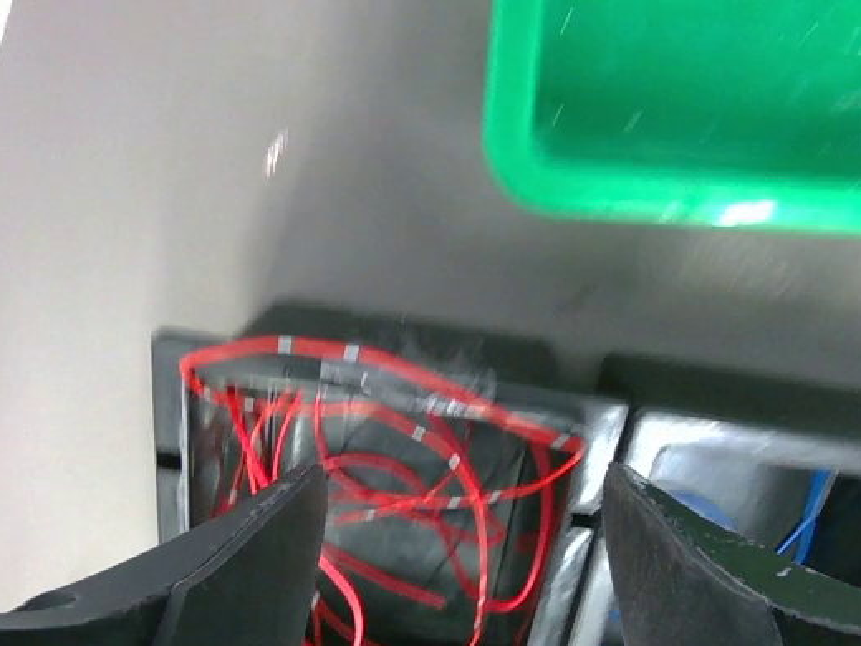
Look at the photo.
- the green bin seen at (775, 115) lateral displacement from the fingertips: right: 9.9 centimeters
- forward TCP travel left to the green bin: 11.9 centimeters
